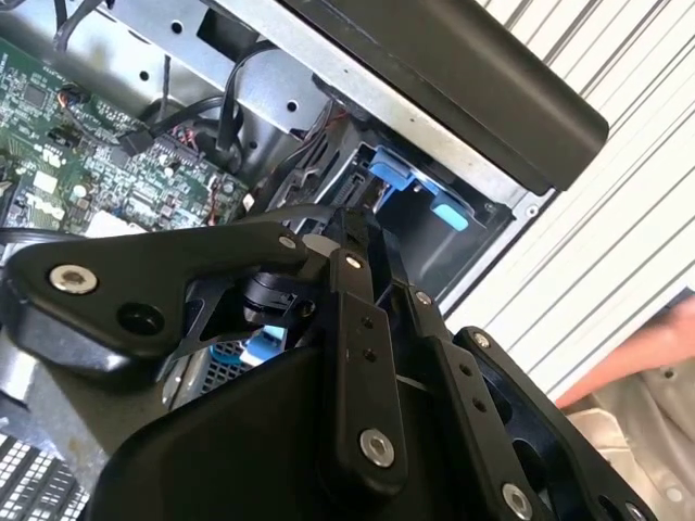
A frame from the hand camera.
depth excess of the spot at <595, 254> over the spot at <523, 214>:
0.207 metres.
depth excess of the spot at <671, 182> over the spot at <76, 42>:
0.077 metres.
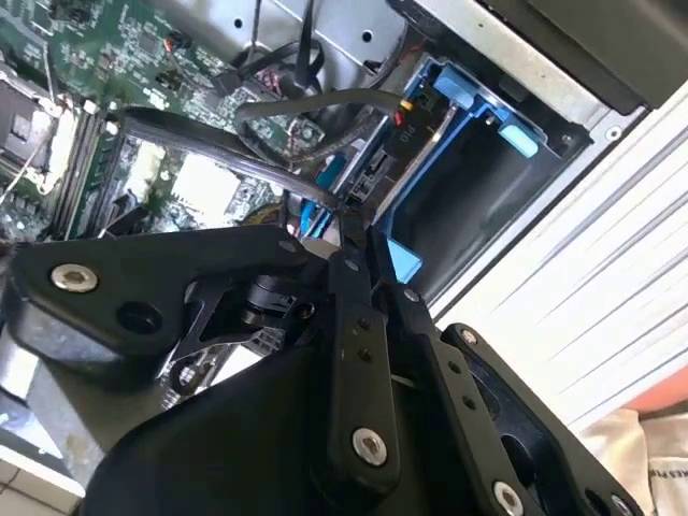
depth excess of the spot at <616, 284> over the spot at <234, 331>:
0.257 metres.
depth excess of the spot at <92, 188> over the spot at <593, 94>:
0.199 metres.
